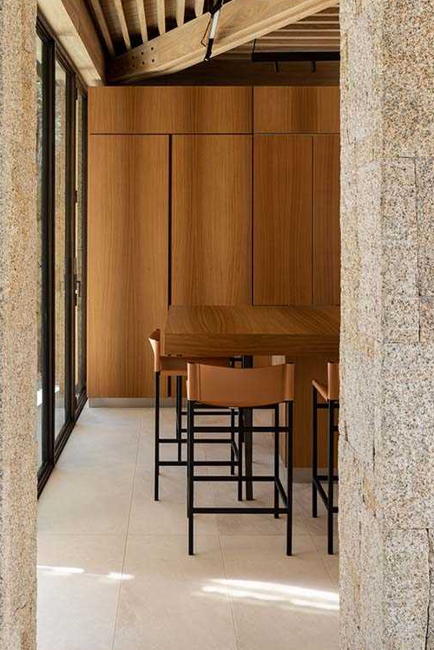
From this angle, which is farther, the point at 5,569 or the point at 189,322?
the point at 189,322

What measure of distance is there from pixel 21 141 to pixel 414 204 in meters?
1.09

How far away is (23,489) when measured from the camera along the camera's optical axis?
2.13 meters

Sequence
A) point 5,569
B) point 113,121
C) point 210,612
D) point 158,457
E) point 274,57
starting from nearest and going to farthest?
point 5,569, point 210,612, point 158,457, point 113,121, point 274,57

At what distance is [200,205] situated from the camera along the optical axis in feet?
19.2

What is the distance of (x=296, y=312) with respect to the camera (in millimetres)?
4519

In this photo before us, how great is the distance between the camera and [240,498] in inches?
150

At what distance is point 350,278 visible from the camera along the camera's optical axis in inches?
84.8

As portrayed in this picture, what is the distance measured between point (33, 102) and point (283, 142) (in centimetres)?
389

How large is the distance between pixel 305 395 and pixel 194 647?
1870 millimetres

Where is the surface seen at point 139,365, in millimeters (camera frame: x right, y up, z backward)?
(-647, -333, -5983)

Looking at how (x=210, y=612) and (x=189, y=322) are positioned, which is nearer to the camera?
(x=210, y=612)

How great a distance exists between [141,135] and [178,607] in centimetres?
401

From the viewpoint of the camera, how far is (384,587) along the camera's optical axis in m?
1.91

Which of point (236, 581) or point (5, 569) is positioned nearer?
point (5, 569)

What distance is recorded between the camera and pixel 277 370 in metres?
3.20

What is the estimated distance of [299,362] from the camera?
13.4 feet

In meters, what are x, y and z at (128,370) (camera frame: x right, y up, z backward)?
(-0.74, -0.37, -5.99)

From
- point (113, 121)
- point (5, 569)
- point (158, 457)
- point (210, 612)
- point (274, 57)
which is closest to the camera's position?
point (5, 569)

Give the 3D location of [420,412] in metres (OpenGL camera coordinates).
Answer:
(0.52, -0.22, -1.87)

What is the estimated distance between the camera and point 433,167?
182 centimetres

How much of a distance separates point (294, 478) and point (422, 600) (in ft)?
7.49

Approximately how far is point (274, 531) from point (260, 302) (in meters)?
2.68
